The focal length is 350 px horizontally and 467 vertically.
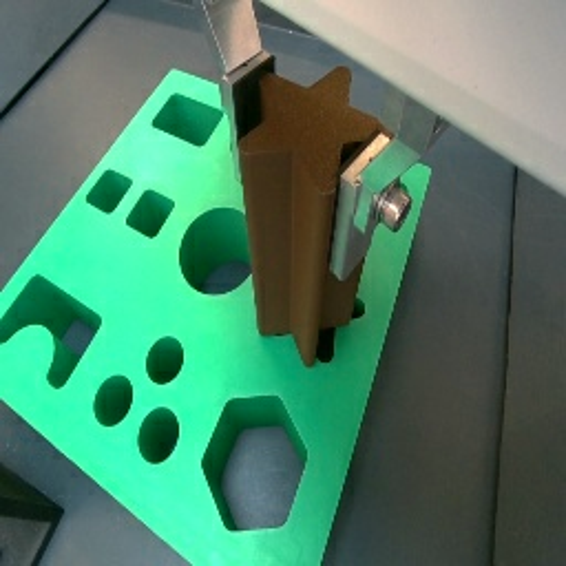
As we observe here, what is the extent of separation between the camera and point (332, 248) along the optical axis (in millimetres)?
132

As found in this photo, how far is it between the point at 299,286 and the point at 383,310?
0.073m

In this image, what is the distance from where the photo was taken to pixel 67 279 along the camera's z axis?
22.5 cm

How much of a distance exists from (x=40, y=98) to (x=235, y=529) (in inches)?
15.81

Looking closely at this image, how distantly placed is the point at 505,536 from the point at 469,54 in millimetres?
209

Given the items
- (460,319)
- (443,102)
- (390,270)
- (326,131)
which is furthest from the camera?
(460,319)

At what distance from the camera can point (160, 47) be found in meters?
0.412

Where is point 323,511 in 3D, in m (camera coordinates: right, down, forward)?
(0.023, 0.083, 0.165)

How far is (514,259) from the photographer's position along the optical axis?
0.262m

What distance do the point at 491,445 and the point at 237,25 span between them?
0.234 m

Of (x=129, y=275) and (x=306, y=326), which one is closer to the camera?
(x=306, y=326)

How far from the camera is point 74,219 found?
24.5 cm

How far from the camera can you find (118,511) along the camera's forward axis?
0.215 meters

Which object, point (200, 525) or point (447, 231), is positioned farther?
point (447, 231)

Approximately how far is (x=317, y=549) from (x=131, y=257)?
6.75 inches

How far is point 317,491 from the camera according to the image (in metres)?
0.169

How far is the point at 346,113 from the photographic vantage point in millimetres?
128

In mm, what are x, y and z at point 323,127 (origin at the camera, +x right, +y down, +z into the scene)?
(17, -43, 125)

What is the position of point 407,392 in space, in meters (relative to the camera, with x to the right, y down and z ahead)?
(0.090, 0.056, 0.235)

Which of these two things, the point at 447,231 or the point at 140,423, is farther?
the point at 447,231

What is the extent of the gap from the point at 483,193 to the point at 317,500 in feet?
0.823

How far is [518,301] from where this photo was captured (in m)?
0.244

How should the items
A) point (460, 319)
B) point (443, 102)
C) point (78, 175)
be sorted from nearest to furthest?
point (443, 102) → point (460, 319) → point (78, 175)
